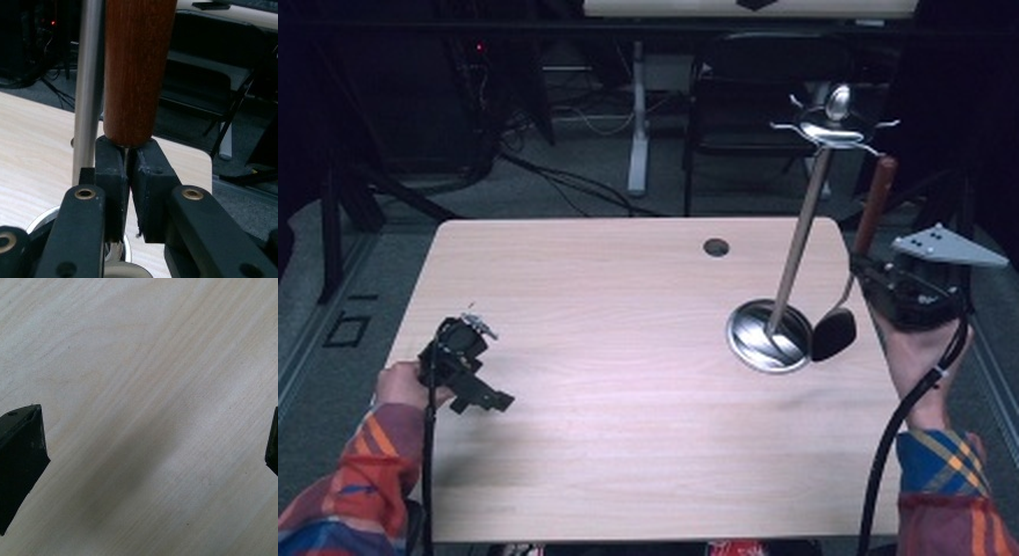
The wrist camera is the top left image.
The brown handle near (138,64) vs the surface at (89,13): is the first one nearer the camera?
Yes.
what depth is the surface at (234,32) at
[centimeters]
Roughly 91.2 centimeters.
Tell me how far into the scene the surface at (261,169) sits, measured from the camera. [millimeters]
Roughly 1495 millimeters.
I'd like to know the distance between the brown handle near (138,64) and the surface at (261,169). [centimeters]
Roughly 157.8 centimeters.
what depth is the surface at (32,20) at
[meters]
Roughly 1.605 meters.
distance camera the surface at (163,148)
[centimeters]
Roughly 53.2 centimeters.
